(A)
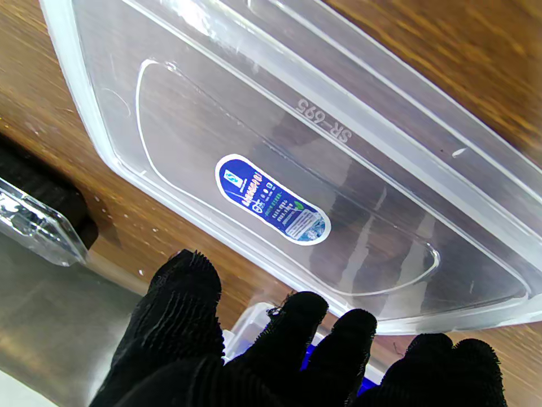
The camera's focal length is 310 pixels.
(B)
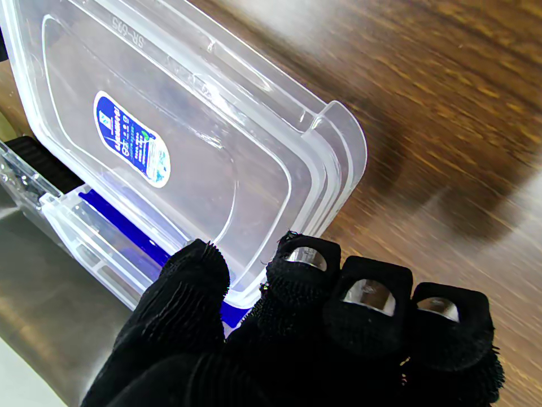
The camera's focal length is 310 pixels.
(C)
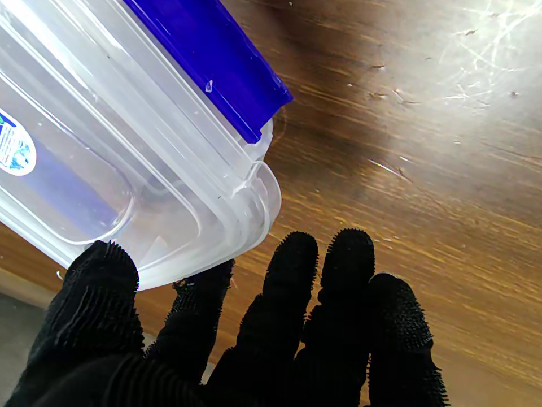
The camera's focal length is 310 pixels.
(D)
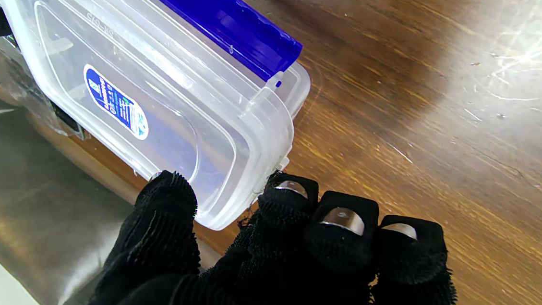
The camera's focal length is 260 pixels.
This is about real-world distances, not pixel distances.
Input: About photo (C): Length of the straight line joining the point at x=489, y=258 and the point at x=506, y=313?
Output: It's about 5.2 cm.
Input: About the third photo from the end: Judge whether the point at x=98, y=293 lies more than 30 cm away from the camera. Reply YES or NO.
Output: YES
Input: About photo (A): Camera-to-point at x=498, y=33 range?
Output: Approximately 6.1 cm.
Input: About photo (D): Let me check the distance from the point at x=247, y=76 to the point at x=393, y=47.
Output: It comes to 7.4 cm.
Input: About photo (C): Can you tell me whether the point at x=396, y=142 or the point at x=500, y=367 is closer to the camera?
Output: The point at x=396, y=142 sits closer.
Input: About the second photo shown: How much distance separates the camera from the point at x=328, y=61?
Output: Somewhere near 10.6 cm.
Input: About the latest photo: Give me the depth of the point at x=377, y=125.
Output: Roughly 16.1 cm.
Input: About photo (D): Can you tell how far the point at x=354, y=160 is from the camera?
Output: 18.4 cm from the camera.
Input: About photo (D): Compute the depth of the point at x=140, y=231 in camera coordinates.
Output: The point at x=140, y=231 sits about 8.8 cm away.
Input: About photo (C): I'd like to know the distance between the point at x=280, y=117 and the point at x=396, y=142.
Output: About 5.2 cm.
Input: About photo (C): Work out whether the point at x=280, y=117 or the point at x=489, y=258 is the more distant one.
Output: The point at x=489, y=258 is the more distant one.
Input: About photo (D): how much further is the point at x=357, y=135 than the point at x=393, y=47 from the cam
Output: About 3.9 cm further away.
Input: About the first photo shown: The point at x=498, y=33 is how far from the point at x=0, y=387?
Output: ~66.4 cm
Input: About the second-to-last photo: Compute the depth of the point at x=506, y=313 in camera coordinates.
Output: 20.0 cm or so.
